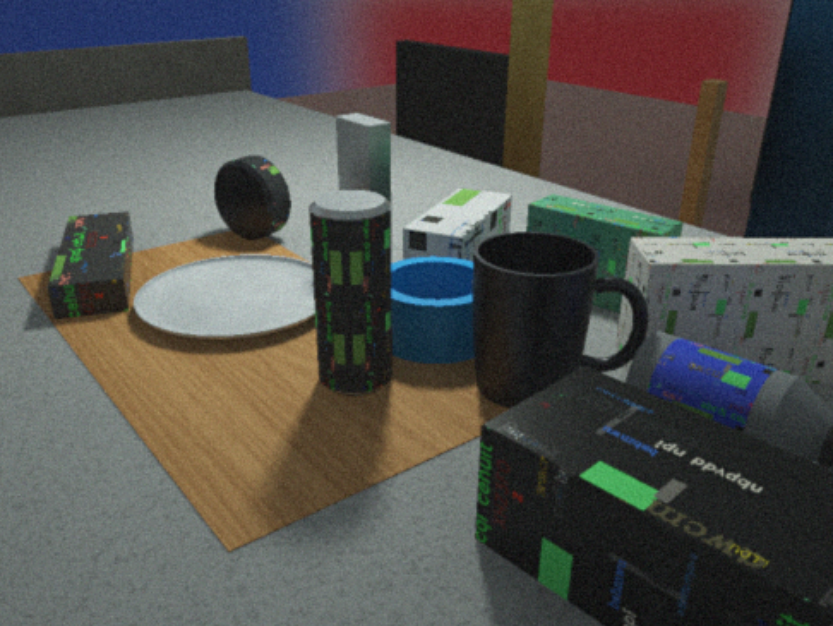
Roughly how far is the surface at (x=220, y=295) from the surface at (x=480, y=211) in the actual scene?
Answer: About 10.4 inches.
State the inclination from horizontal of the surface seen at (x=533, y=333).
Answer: About 88°.
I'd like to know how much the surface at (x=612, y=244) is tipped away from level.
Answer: About 90°.
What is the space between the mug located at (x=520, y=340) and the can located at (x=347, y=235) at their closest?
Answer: About 2.1 inches.
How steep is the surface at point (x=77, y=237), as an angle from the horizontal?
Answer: About 0°.
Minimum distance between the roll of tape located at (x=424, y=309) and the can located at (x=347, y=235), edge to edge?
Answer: About 0.7 inches.
